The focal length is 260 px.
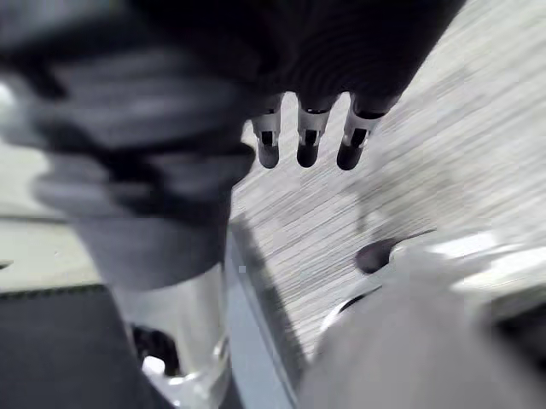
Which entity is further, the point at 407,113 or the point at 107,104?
the point at 407,113

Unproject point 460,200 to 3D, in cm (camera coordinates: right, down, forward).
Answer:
(39.7, -2.8, 53.0)

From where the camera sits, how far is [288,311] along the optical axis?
2.148ft

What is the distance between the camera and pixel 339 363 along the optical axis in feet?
0.42

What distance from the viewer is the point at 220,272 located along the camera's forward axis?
0.09 m

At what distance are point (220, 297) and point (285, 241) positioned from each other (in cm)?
58.6

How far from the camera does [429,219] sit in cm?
54.9

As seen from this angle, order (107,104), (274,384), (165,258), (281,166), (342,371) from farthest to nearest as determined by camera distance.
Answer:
(281,166) > (274,384) > (342,371) > (165,258) > (107,104)

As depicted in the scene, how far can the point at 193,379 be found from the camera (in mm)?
106

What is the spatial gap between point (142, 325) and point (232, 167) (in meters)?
0.07

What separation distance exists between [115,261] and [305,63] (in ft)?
0.25

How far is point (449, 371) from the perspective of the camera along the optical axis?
0.10 metres

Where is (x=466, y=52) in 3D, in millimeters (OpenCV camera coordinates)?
(429, -348, 549)

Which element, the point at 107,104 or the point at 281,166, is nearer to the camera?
the point at 107,104

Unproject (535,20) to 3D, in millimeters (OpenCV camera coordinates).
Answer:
(547, -396, 499)

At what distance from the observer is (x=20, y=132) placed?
0.173 feet

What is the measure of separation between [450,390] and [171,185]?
113 millimetres

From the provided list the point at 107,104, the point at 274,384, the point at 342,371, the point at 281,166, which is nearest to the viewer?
the point at 107,104

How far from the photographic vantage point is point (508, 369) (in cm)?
8.8

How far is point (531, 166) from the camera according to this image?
486mm

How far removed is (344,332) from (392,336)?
0.03 m

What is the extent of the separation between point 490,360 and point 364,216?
1.747 ft

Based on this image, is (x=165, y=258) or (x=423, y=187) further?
(x=423, y=187)
